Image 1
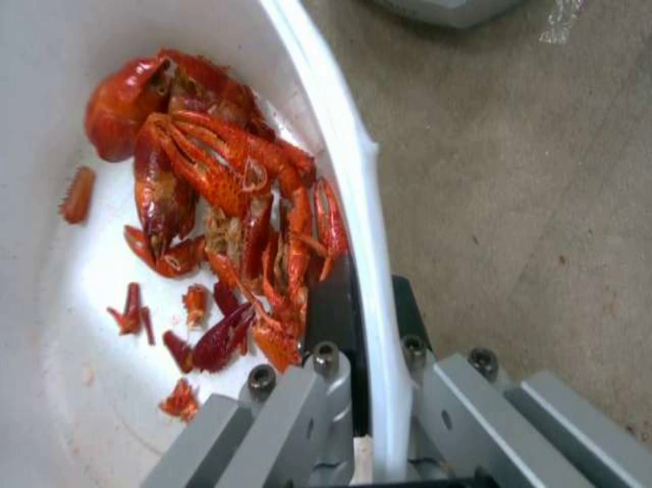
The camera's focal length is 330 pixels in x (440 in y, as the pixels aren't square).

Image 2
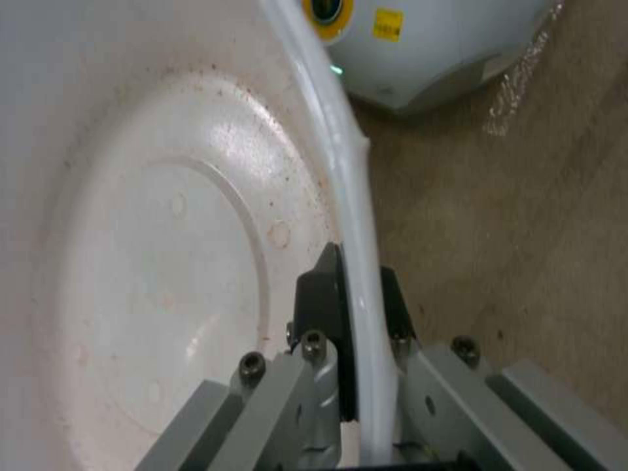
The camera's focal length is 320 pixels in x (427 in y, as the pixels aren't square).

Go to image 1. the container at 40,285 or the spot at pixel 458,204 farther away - the spot at pixel 458,204
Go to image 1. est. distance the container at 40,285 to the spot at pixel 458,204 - 66.3 cm
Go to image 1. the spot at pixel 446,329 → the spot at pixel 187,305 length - 63.1 cm
